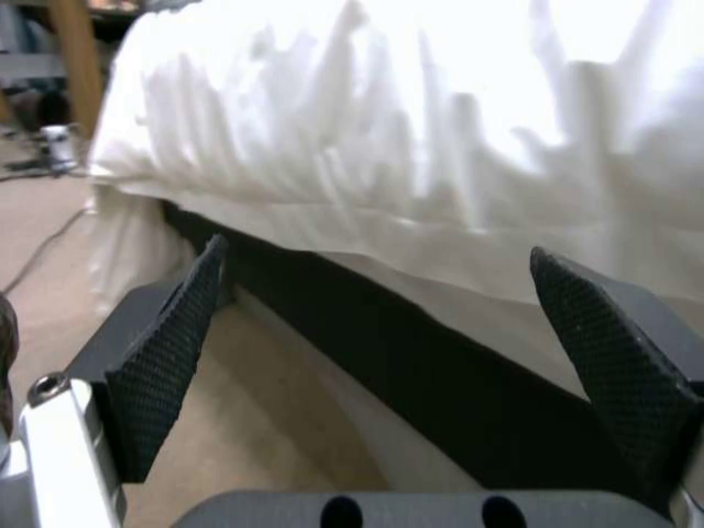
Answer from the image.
Checking: how far is the point at (353, 296) from my camera right now? Use a full sentence. -> The point at (353, 296) is at a depth of 46.1 centimeters.
Roughly how far is the point at (88, 120) from the point at (656, 473) in the actual scene? Use a full sentence. -> The vector from the point at (88, 120) to the point at (656, 473) has a length of 267.8 centimeters.
how far away is the point at (262, 366) from the camera in this shot
Use a full sentence. -> The camera sees the point at (262, 366) at a depth of 73.3 centimeters.
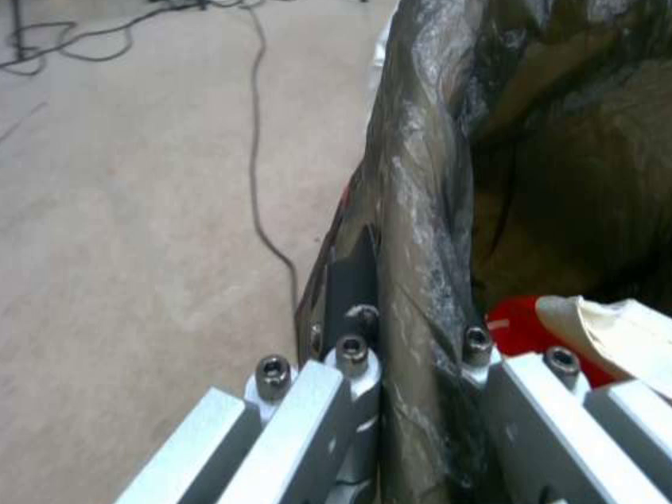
Checking: how far is the point at (297, 261) from my camera right now? Use a full sentence. -> The point at (297, 261) is at a depth of 75.5 centimeters.
Roughly how far is the point at (110, 125) from the point at (131, 281) in the actual scene? Use a full sentence. -> The vector from the point at (110, 125) to the point at (131, 281) has a length of 51.8 centimeters.
how far away is the point at (44, 126) from the camera in this shot
Use a full sentence. -> The camera sees the point at (44, 126) at a depth of 108.9 centimeters.
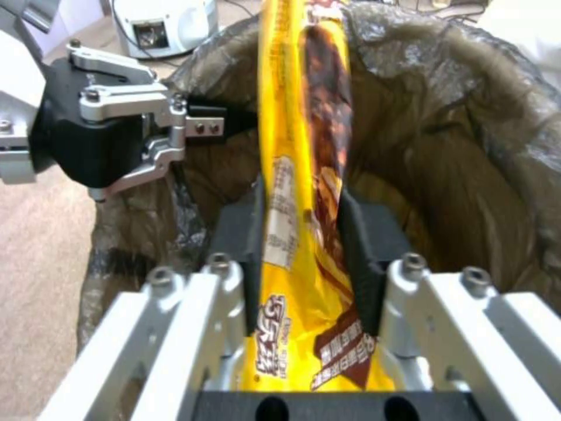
Checking: how far is the point at (79, 193) from my camera right now? Use a full sentence. -> The point at (79, 193) is at a depth of 87.7 centimeters.
Roughly how far is the point at (58, 294) from the point at (40, 227) in the actual scene? Use a full sentence. -> The vector from the point at (58, 294) to the point at (40, 227) has a length of 25.4 centimeters.
how far away is the point at (146, 18) from the camera in this shot
Use a full sentence. -> The camera sees the point at (146, 18) at a depth of 134.3 centimeters.
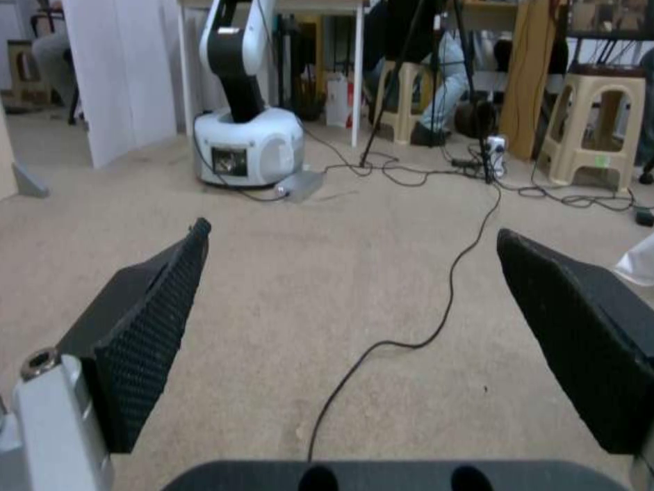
Checking: how far is the point at (76, 109) from my camera right now? Use a full sentence. -> The point at (76, 109) is at a depth of 251.8 centimeters.
Roughly how far is the point at (319, 386) from the point at (529, 438) in the actual scene? Use a full sentence. -> The vector from the point at (319, 386) to the point at (529, 438) has a length of 38.8 centimeters.
how far away is the point at (298, 419) from the camera in this shot
Use a full sentence. -> The camera sees the point at (298, 419) at a depth of 62.6 centimeters.
